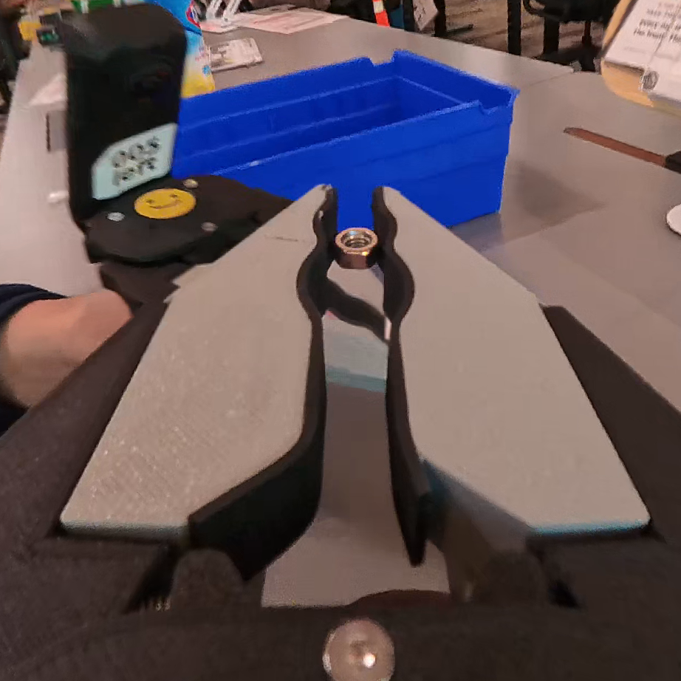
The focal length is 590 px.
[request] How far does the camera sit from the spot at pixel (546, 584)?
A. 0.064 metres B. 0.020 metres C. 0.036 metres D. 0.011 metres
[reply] A.
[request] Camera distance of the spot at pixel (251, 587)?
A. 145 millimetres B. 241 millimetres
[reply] B.
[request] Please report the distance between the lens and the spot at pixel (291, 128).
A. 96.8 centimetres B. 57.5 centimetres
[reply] B.
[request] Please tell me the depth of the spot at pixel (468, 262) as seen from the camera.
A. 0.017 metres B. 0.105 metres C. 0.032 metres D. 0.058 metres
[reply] B.
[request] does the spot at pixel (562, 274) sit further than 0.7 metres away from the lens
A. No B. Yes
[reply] A.
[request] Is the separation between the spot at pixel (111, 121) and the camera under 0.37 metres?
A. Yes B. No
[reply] A.
